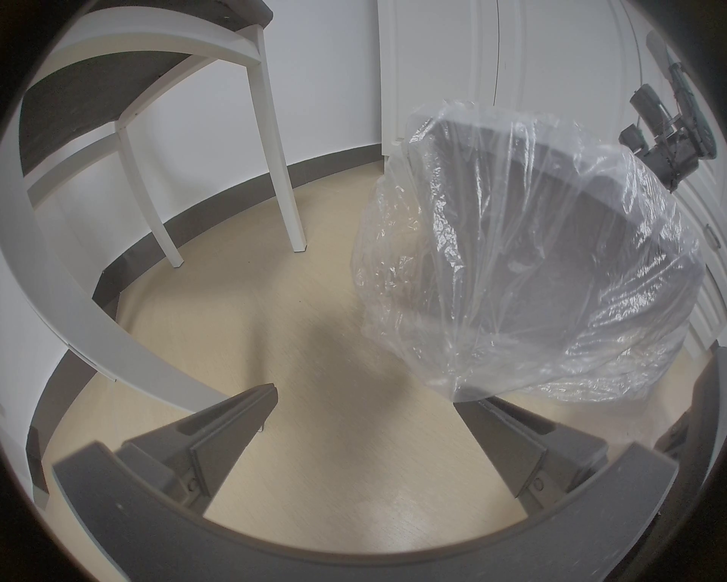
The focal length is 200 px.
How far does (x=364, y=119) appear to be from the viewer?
735 mm

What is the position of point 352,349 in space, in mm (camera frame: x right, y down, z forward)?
(-14, 76, 253)

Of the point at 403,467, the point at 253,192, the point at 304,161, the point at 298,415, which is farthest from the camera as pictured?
the point at 304,161

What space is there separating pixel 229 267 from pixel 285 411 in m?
0.342

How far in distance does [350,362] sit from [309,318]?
0.094m

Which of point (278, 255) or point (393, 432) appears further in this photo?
point (278, 255)

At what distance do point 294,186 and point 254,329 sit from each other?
2.137 feet

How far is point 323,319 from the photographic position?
0.287 meters

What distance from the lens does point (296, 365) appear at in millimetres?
239

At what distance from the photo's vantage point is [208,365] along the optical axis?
0.234 meters

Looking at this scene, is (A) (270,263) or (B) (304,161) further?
(B) (304,161)

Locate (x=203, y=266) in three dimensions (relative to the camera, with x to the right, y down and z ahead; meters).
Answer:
(-0.396, -0.063, 0.398)

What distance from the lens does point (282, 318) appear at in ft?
0.952

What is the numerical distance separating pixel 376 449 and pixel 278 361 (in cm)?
16.4

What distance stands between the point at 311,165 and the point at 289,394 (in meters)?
0.814

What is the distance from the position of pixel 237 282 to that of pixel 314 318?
0.653 ft

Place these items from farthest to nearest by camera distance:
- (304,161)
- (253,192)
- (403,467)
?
1. (304,161)
2. (253,192)
3. (403,467)

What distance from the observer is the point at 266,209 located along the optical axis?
0.580 meters

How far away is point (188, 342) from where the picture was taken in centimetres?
25.8

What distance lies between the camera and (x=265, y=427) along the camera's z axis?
186mm

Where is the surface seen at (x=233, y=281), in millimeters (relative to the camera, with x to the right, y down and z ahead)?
(-265, -21, 354)

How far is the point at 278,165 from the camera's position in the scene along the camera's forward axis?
276 millimetres

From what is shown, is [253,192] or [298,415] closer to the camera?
[298,415]
